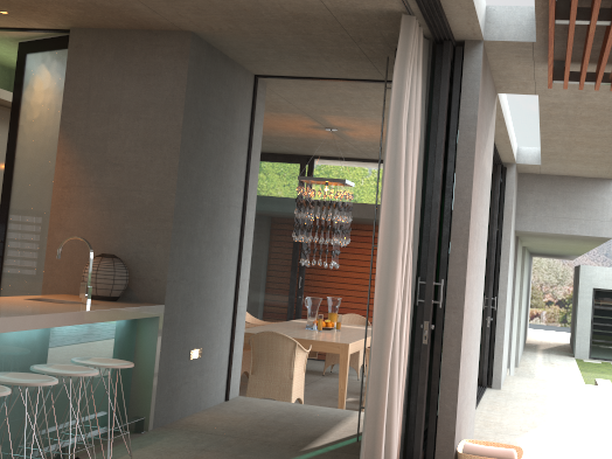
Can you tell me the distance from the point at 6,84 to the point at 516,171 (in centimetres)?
842

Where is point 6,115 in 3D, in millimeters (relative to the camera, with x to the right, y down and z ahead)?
(-2804, -1070, 9515)

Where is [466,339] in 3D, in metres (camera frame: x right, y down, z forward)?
(1.15, 0.78, 7.54)

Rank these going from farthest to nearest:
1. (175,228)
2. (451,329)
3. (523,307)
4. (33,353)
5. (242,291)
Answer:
1. (523,307)
2. (242,291)
3. (175,228)
4. (451,329)
5. (33,353)

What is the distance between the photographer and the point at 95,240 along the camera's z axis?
775cm

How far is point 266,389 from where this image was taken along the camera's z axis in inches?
412

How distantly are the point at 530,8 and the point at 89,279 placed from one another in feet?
11.6

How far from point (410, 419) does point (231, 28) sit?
9.96 feet

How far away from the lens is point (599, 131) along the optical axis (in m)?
11.2

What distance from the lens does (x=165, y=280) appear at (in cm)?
761

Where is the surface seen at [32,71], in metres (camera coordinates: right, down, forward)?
(-2.29, -1.32, 8.50)

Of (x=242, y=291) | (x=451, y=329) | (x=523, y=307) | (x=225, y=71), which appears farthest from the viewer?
(x=523, y=307)

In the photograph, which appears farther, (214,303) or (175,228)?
(214,303)

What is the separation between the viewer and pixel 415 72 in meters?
6.72

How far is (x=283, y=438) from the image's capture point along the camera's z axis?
774cm

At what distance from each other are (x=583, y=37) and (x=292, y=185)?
1012 centimetres

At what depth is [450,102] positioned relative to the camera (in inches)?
295

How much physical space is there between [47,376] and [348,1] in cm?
290

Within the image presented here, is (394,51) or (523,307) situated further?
(523,307)

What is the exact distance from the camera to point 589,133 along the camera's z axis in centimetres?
1142

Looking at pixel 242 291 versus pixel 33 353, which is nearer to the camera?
pixel 33 353

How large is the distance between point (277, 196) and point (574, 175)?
4699 mm

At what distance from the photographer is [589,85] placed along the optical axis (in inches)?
337
